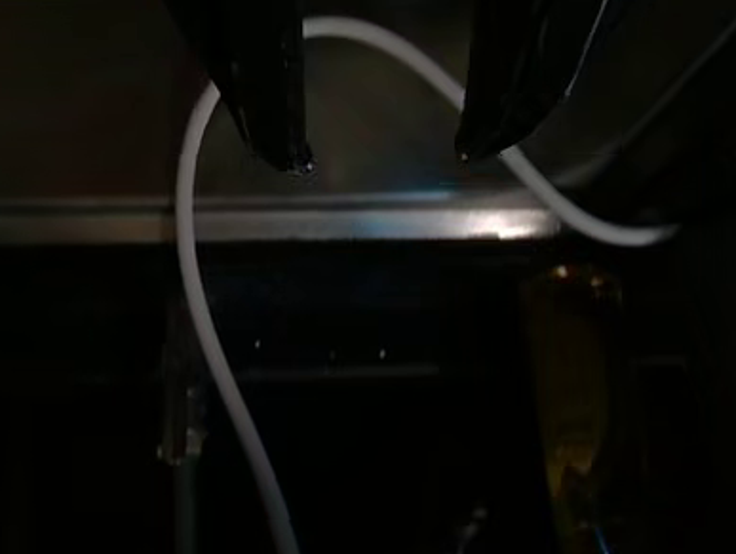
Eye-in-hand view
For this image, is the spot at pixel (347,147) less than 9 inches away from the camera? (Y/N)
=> N
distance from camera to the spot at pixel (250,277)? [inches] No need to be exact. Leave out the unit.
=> 20
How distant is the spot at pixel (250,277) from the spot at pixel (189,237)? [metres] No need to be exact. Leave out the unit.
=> 0.06
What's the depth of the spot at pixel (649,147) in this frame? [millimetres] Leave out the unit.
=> 411
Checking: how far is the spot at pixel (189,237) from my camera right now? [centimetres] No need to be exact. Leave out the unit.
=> 45
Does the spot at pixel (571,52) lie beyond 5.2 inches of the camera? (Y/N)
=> N
